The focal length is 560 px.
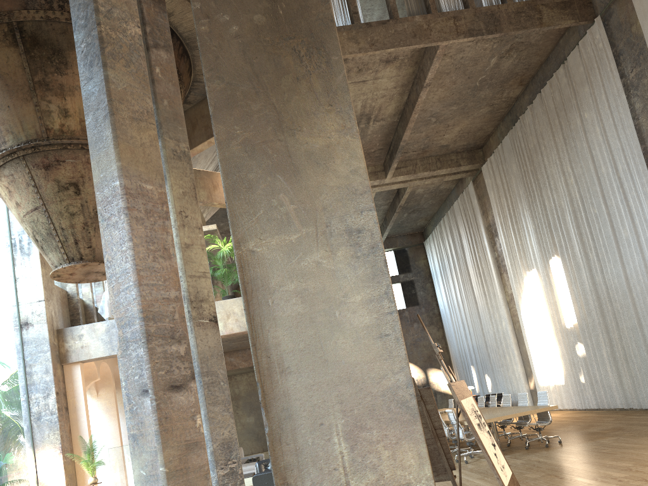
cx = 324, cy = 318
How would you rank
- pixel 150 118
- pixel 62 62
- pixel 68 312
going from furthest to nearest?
pixel 68 312 > pixel 62 62 > pixel 150 118

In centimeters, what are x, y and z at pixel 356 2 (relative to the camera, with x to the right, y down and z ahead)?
(74, -714, 1256)

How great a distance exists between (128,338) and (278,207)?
152cm

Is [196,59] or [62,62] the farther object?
[196,59]

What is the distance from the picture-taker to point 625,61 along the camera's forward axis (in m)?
11.8

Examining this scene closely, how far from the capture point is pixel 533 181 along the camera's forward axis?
53.1 ft

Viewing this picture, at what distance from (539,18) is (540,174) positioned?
449 centimetres

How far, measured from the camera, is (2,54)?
5766 mm

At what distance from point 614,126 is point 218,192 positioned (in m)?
8.77

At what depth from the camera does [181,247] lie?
5.16m

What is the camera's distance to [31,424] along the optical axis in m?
10.3

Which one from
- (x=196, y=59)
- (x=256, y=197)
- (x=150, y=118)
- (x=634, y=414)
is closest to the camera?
(x=150, y=118)

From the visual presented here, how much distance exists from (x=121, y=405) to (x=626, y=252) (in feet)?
41.1

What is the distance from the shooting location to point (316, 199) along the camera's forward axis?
164 inches

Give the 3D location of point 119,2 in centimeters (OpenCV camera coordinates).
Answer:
(-133, -206, 363)

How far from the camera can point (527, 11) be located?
12.4 meters

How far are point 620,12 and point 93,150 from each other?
12.5 metres

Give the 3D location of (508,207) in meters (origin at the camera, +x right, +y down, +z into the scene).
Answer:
(6.02, -3.62, 18.16)

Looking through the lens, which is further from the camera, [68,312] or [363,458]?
[68,312]

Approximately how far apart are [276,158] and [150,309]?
164cm

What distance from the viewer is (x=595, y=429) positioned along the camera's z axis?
11680mm

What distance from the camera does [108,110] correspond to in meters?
3.38

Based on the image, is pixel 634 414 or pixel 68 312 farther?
pixel 634 414
